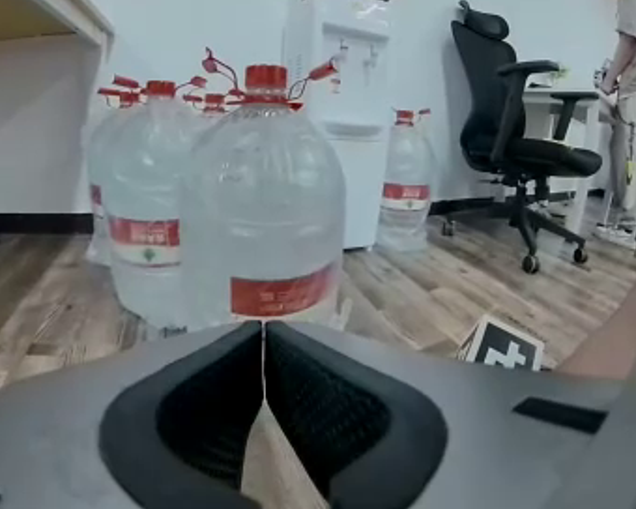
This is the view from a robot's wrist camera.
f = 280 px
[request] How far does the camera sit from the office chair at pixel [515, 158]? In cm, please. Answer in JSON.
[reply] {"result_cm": 96.7}
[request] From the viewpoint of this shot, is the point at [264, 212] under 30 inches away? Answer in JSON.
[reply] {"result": true}
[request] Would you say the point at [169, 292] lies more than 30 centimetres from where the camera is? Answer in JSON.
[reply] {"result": true}
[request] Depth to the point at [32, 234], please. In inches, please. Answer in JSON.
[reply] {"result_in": 28.8}
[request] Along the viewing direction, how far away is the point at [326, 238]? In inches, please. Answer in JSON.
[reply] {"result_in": 14.9}
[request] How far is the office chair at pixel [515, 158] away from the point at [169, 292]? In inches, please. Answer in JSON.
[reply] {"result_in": 47.9}
